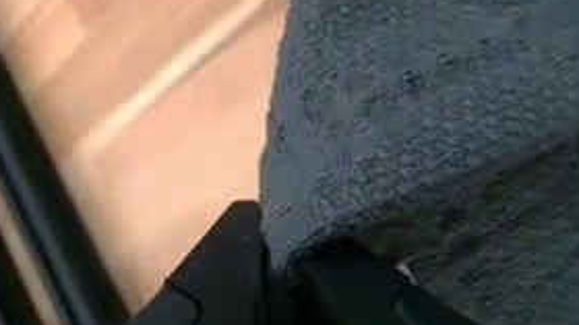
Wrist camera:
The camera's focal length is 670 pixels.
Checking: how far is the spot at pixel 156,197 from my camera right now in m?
~0.279 m

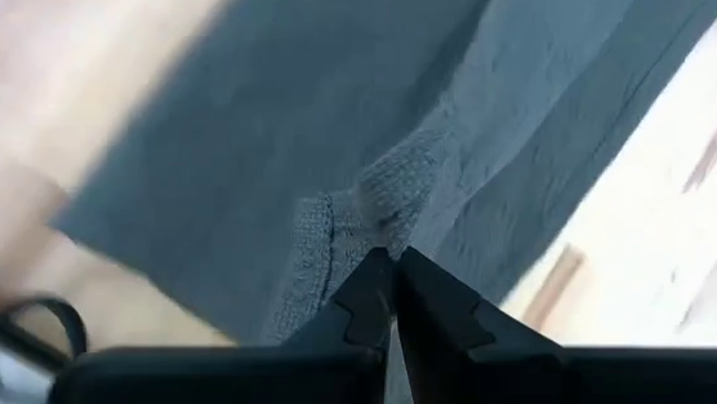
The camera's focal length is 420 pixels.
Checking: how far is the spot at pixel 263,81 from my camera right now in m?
~0.221 m

